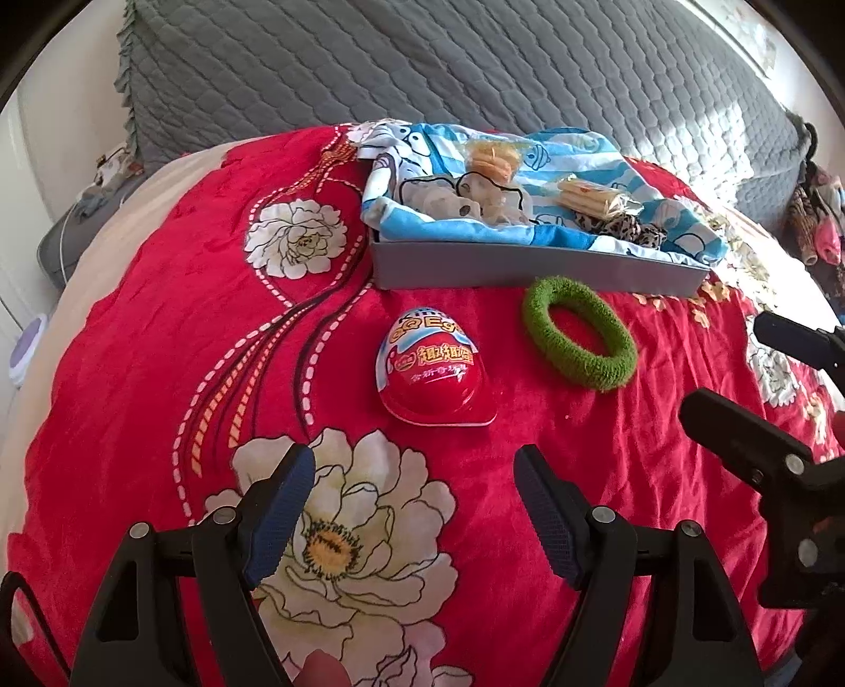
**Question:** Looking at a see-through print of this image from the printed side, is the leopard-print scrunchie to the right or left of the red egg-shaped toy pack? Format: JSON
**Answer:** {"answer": "right"}

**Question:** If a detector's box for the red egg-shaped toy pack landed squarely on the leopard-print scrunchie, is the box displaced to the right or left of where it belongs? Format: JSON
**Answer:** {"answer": "right"}

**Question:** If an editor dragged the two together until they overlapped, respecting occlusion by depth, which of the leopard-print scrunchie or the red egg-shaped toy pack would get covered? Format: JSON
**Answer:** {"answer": "the leopard-print scrunchie"}

